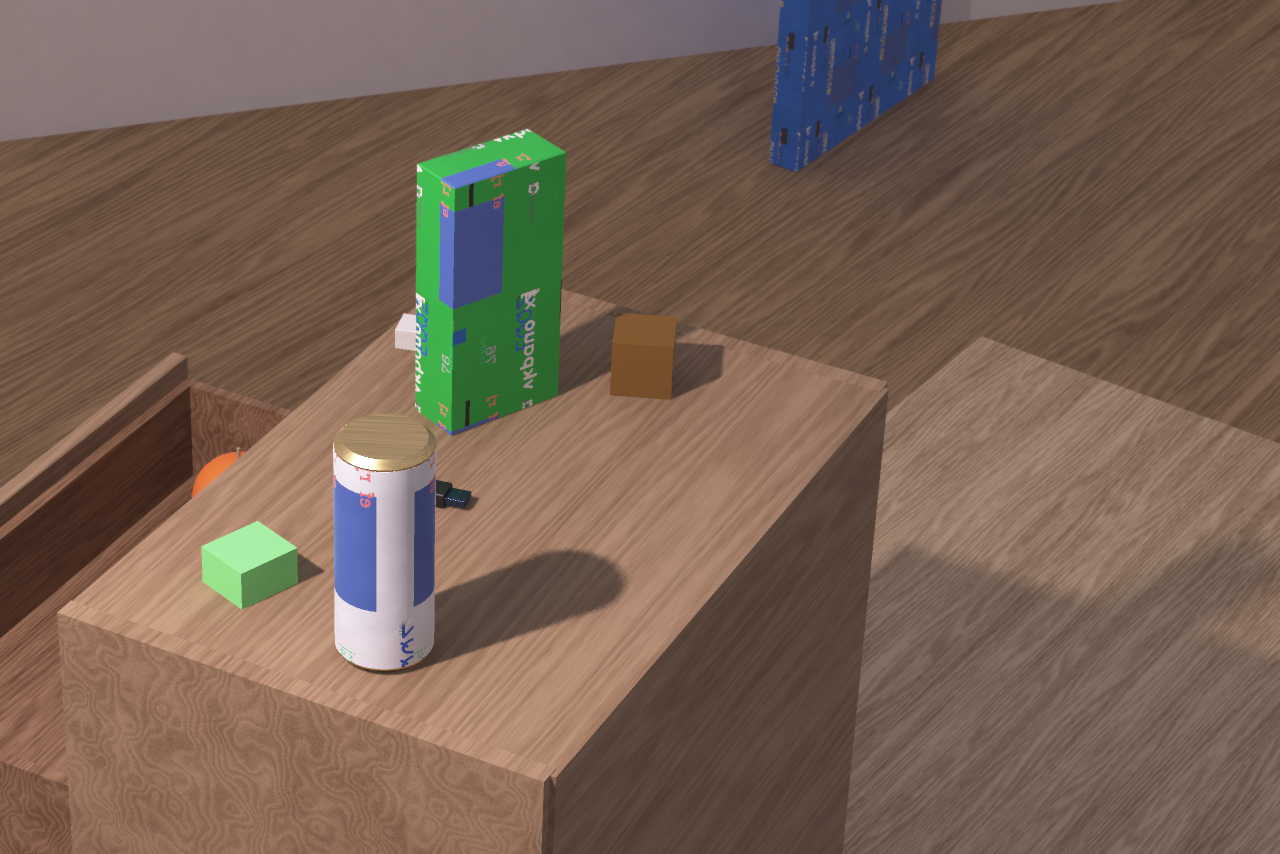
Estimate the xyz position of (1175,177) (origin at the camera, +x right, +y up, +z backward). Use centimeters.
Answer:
(84.9, 39.5, -503.1)

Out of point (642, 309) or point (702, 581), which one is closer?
point (702, 581)

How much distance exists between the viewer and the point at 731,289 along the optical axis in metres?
4.661

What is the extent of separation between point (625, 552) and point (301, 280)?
2891 mm

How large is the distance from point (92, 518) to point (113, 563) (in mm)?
35

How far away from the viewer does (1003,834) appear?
8.096ft

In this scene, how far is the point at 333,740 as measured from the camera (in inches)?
65.61

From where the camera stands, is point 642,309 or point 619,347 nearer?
point 619,347

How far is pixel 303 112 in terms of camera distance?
200.42 inches

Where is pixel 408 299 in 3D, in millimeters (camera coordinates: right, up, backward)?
(-335, 185, -4594)

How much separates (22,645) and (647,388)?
451mm

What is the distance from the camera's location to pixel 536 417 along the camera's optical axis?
1.910 meters

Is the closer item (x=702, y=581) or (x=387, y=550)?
(x=387, y=550)

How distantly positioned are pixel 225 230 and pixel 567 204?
0.524 metres

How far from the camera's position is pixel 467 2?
5131 millimetres

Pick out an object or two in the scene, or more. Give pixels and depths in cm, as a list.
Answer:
- block (249, 565): 172.3 cm
- can (384, 541): 163.6 cm

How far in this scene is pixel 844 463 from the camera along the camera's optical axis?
1.915 meters

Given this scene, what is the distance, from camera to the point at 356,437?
1.631 metres
